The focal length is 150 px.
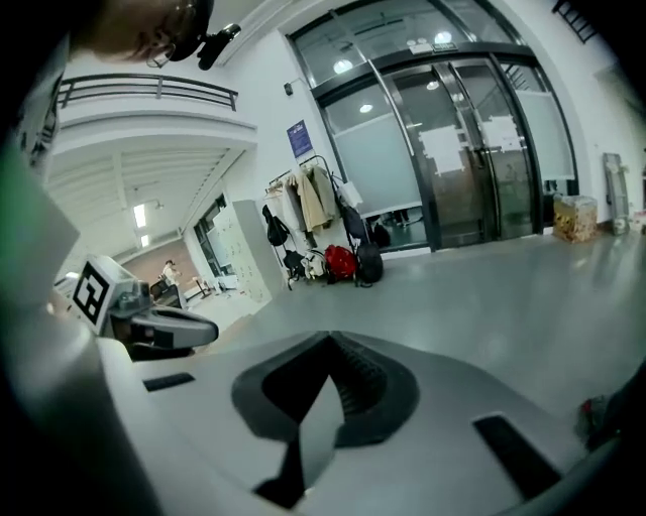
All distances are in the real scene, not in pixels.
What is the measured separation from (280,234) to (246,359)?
5.352 feet

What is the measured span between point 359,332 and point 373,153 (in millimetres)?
2064

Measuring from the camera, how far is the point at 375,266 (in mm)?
1583

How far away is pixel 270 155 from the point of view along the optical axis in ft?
6.574

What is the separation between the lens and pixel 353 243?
70.14 inches

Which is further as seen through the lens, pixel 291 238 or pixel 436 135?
pixel 291 238

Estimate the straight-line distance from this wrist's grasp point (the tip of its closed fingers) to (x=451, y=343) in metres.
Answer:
1.032

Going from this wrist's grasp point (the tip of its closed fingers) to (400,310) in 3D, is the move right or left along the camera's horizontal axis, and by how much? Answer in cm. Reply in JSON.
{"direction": "right", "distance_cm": 58.6}

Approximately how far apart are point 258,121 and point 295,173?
1412 mm

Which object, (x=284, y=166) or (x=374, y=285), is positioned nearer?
(x=374, y=285)

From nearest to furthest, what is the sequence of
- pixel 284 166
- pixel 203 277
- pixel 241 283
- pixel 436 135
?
1. pixel 436 135
2. pixel 284 166
3. pixel 241 283
4. pixel 203 277

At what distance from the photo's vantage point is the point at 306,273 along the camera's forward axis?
201.2cm

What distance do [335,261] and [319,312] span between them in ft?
1.888

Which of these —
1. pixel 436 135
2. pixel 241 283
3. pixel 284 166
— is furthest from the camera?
pixel 241 283

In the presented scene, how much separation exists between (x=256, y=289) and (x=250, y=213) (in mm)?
1371

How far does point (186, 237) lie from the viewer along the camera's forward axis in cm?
501.4

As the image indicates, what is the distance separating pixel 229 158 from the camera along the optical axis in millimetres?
2282

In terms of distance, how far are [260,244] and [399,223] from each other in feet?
7.241

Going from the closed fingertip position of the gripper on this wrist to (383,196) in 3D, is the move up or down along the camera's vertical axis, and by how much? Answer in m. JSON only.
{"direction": "up", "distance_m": 0.850}

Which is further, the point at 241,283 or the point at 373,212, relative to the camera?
the point at 241,283

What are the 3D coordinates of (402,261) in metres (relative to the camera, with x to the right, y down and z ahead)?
(0.981, 0.087, 1.867)

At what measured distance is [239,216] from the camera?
220.1cm

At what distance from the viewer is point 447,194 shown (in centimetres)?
150.2

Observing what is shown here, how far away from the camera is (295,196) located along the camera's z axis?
1703 mm

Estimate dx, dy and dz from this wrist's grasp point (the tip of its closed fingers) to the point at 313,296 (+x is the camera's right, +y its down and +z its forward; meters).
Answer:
(-0.158, 0.453, 1.677)

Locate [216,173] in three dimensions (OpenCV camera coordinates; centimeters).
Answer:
(-235.0, -172.6, 258.1)

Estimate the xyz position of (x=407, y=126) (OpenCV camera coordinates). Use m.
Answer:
(0.979, -1.574, 1.396)
